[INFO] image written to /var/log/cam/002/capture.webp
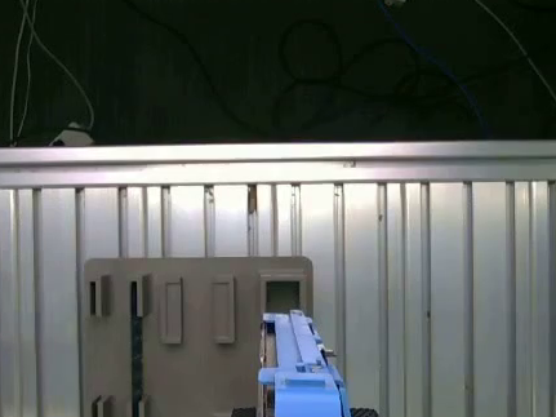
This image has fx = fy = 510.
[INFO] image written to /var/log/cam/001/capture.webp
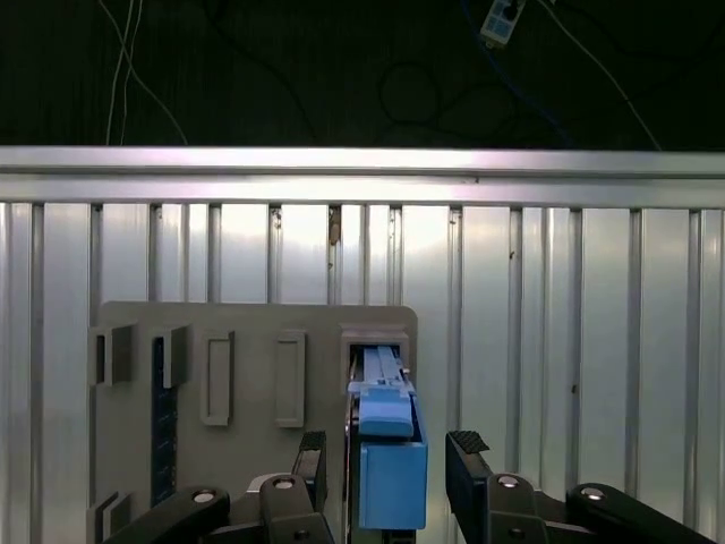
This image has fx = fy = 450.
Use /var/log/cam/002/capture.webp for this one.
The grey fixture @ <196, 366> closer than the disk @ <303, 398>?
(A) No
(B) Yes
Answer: (A)
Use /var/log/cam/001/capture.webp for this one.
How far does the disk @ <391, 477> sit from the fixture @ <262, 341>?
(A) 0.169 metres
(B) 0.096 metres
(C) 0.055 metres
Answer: (A)
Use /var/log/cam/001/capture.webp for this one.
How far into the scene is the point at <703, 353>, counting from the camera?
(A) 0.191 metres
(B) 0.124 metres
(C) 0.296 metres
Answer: (C)
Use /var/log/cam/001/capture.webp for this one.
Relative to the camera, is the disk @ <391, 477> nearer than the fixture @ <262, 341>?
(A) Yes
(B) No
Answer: (A)
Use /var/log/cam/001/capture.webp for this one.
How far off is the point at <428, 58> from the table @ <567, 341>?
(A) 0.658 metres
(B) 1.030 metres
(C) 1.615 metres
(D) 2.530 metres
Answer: (B)
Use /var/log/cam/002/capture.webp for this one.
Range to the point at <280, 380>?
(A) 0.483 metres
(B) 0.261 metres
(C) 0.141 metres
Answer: (C)
